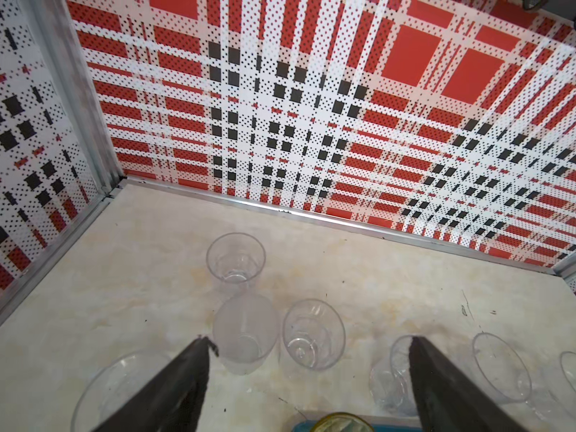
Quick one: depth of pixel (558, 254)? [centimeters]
61.9 centimeters.
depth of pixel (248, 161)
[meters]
0.545 meters.
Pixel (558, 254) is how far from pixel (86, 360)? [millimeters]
1059 millimeters.
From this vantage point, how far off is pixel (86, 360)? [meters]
0.333 meters.
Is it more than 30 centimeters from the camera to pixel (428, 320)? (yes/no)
Yes.
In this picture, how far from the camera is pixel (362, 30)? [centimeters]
35.8 centimeters.
